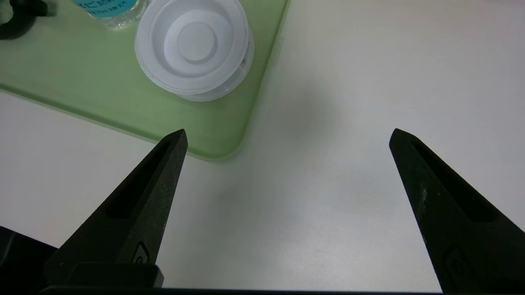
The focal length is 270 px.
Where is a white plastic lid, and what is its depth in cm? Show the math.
Position in the image: (192, 38)
Edges: (135, 47), (247, 47)
Size in the image = 247 − 135 = 112 px
True size ≈ 10.3 cm
Depth = focal length × true size ÷ size in the image = 270 × 10.3 ÷ 112 = 24.8 cm
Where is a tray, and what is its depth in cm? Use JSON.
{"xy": [70, 69], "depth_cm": 28.5}
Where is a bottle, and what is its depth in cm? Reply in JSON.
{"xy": [117, 12], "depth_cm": 25.6}
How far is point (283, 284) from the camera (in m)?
0.26
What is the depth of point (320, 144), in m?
0.26
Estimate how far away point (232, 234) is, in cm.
26.4
